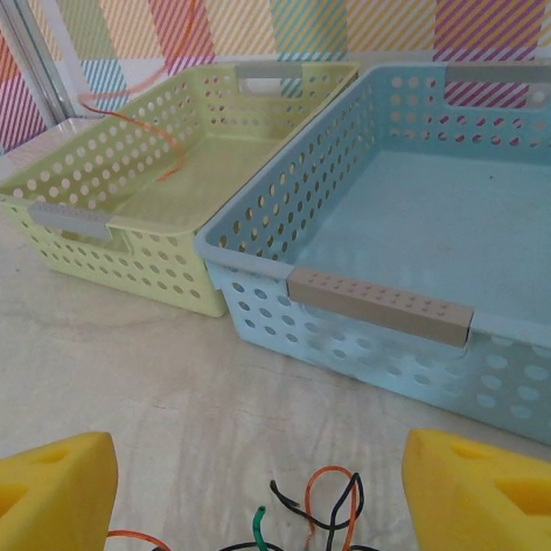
- If the photo were flipped vertically, which side would the grey dotted grip strip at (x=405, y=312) be on, left or right?
1. right 2. left
- 1
- Mirror this picture across its vertical midline: is the green basket at (x=107, y=224) now left or right of centre?
1. right 2. left
- 1
- If the grey dotted grip strip were moved across to the opposite side of the gripper, which way would it go in the image, left or right?
1. left 2. right
- 1
